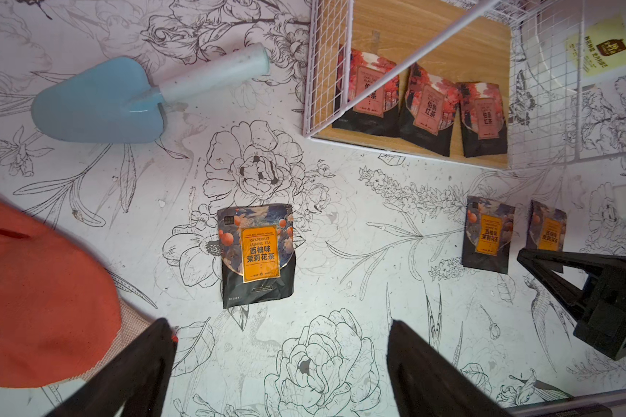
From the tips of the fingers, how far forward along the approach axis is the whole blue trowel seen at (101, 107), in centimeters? 15.9 centimeters
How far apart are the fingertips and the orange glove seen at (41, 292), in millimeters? 218 millimeters
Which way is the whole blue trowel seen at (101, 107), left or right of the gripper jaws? left
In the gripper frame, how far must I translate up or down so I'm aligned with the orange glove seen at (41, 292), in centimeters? 6.5 centimeters down
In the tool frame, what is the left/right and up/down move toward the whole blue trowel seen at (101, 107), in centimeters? 15.6 centimeters to the left, 5.7 centimeters up
